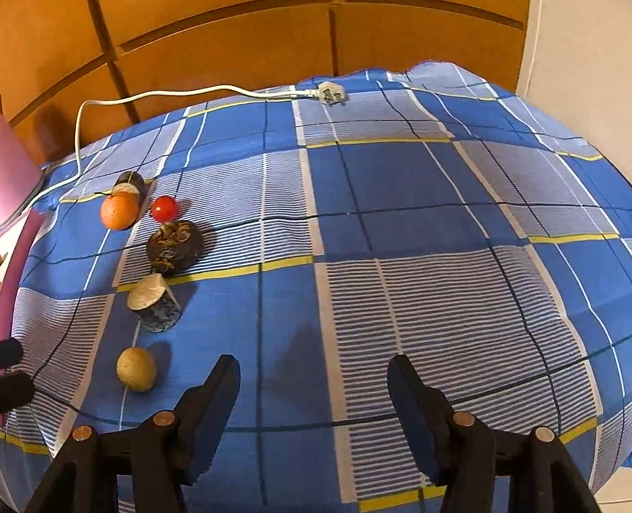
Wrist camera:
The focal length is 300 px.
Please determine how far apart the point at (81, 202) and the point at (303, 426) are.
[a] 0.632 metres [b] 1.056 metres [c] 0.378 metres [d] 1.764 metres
[c]
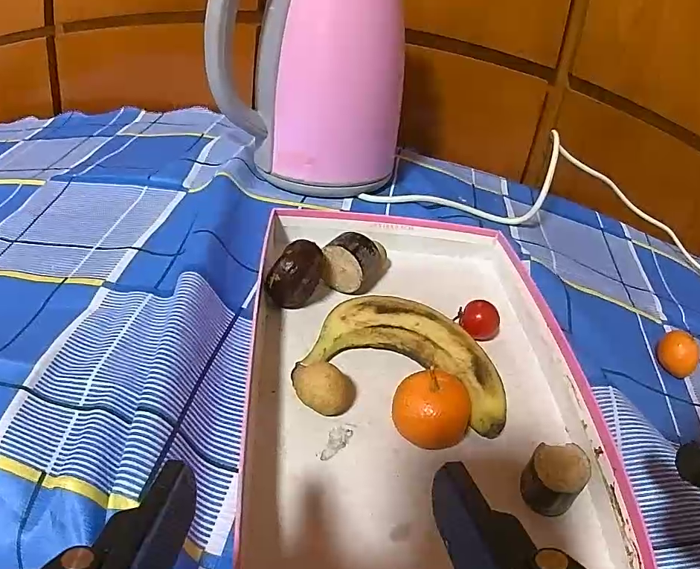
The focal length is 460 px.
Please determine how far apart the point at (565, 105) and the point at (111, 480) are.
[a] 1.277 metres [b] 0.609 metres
[b]
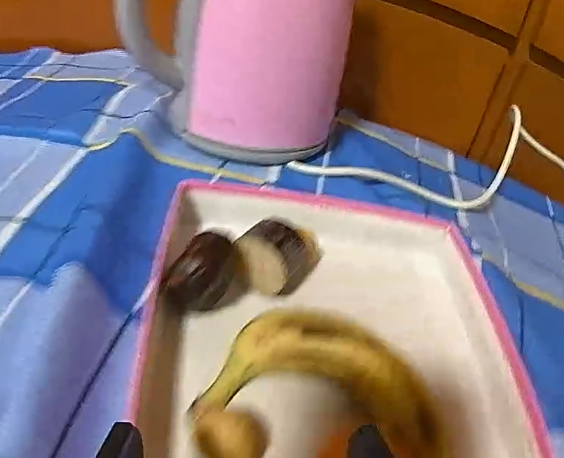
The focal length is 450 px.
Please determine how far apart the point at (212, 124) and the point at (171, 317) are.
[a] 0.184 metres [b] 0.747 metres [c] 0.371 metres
[a]
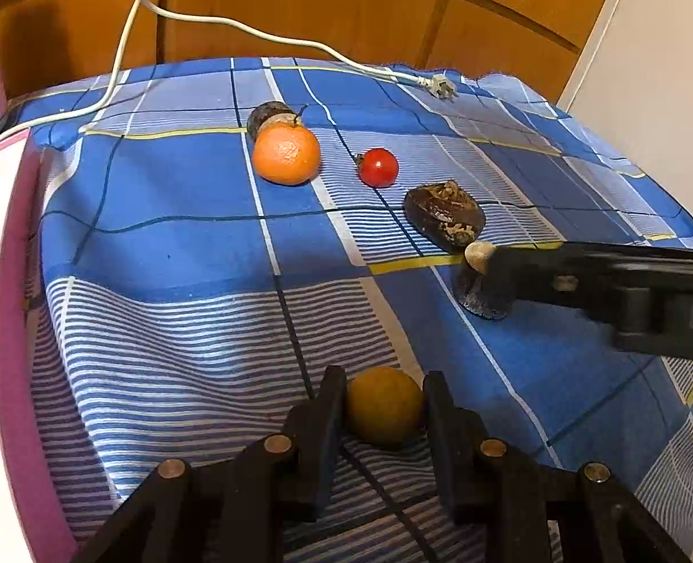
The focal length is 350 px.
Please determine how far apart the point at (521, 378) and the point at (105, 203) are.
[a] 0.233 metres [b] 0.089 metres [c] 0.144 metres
[a]
